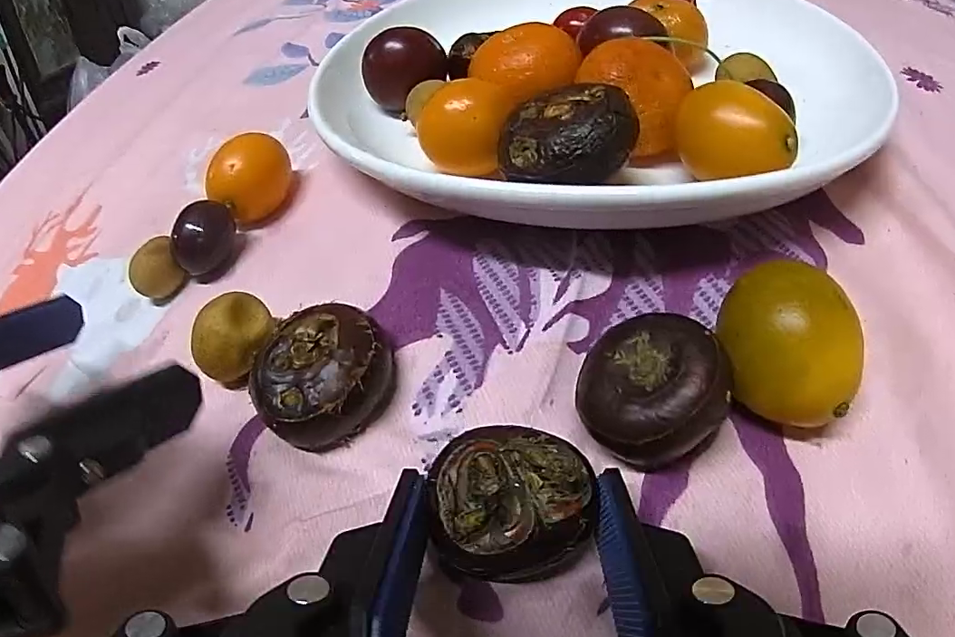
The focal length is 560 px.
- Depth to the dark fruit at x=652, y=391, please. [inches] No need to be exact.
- 5 in.
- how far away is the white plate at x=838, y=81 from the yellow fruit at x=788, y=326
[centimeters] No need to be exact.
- 17 cm.
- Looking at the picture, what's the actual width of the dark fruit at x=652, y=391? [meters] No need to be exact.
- 0.04 m.
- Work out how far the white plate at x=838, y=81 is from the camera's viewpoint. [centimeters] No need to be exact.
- 20 cm.
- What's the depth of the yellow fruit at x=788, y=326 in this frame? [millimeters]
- 114 mm.
